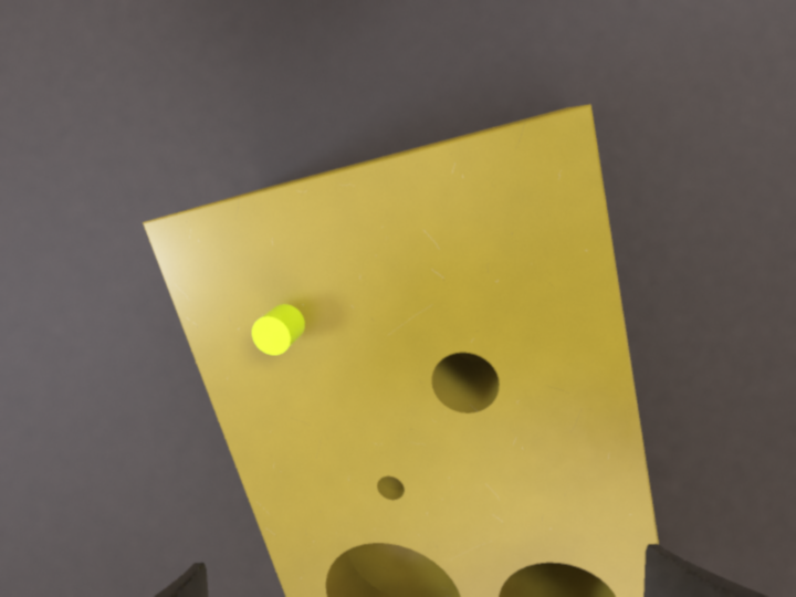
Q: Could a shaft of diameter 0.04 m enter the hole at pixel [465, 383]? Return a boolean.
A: False
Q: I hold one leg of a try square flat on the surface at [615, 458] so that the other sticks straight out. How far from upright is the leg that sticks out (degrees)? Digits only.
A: 0
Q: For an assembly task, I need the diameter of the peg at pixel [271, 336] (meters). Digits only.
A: 0.01
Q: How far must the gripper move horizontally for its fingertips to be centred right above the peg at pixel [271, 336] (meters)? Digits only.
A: 0.07
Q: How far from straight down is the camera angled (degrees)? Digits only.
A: 23
